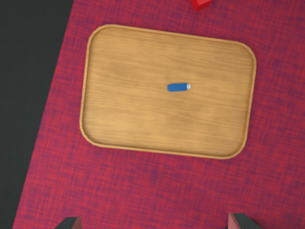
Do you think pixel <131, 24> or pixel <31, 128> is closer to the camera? Measured from the camera, the closer of pixel <131, 24> and pixel <31, 128> is pixel <131, 24>.
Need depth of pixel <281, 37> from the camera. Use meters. Pixel <281, 37> is at a depth of 0.427 metres.
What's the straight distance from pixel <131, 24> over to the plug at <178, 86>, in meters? The distance of pixel <131, 24> from the plug at <178, 86> is about 0.144 metres.
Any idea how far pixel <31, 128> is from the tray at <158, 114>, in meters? From pixel <31, 128> to the tray at <158, 114> it is 0.934 metres.
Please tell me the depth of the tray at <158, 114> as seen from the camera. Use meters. The range from the camera to the tray at <158, 114> is 0.417 metres.
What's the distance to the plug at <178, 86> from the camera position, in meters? Measured from the camera, the plug at <178, 86> is 0.412 metres away.
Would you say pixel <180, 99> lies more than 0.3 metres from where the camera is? yes
